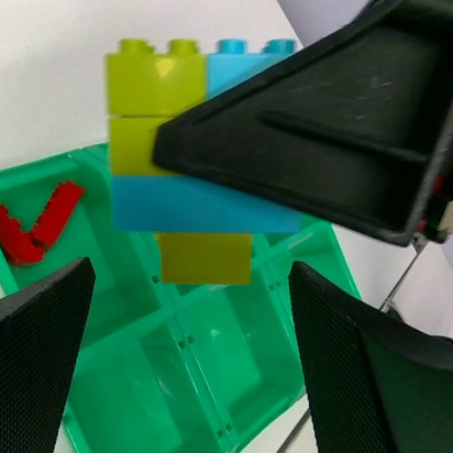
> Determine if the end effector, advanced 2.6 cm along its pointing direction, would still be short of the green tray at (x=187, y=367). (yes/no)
Yes.
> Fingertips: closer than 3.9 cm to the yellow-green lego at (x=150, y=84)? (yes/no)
No.
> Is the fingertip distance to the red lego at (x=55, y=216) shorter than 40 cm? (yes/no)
Yes.
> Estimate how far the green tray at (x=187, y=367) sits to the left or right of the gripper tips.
Left: 1.2 cm.
